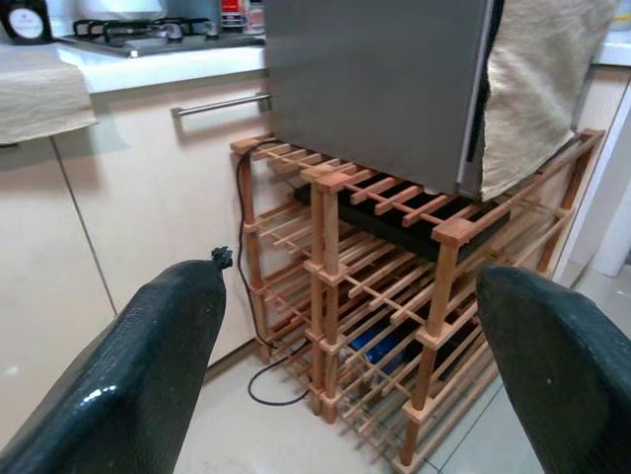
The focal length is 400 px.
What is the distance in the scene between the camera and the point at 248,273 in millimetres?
932

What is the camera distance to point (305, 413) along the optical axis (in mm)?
951

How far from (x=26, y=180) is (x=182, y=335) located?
625 mm

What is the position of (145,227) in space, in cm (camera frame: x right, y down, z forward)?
(-30.7, -1.9, 71.3)

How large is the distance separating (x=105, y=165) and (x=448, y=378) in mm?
724

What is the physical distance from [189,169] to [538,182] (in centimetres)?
59.2

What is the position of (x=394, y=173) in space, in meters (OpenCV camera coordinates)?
(0.117, -0.099, 0.618)

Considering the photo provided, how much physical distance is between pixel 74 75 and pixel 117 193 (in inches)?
7.45

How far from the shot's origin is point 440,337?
0.594 meters

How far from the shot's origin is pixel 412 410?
701 millimetres

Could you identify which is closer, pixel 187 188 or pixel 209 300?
pixel 209 300

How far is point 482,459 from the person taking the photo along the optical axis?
859 millimetres

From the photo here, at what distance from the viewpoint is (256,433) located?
90.8 centimetres

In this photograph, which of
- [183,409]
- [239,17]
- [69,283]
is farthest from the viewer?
[239,17]

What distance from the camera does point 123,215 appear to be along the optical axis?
0.677 metres

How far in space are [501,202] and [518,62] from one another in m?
0.192

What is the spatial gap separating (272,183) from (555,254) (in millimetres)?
708

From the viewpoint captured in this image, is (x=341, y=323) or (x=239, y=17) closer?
(x=341, y=323)

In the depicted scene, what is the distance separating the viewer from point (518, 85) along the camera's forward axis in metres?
0.462

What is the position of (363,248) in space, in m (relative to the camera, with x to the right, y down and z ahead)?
(0.087, 0.020, 0.782)

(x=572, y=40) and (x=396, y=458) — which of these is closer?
(x=572, y=40)

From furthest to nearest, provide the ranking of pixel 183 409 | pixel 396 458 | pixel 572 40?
1. pixel 396 458
2. pixel 572 40
3. pixel 183 409

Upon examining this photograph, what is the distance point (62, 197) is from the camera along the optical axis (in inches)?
23.63
